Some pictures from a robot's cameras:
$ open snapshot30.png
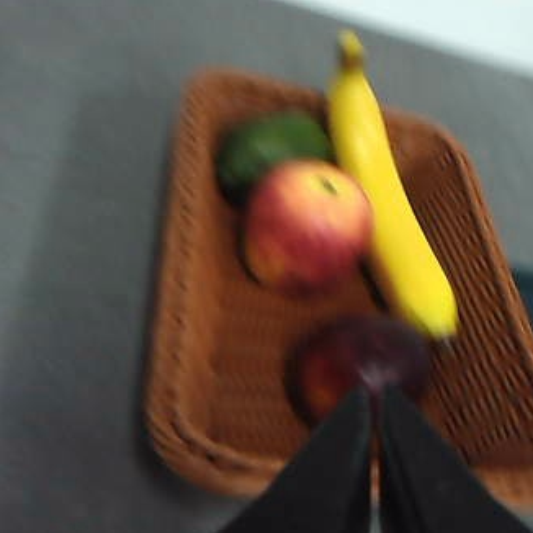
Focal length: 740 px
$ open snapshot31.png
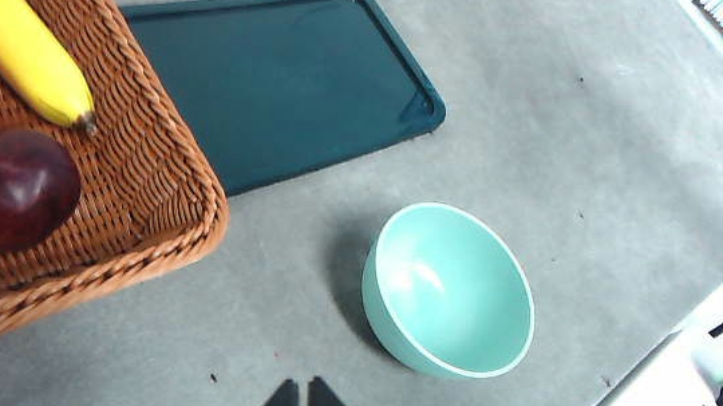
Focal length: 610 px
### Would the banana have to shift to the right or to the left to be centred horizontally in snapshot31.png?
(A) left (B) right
B

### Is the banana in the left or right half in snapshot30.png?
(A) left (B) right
B

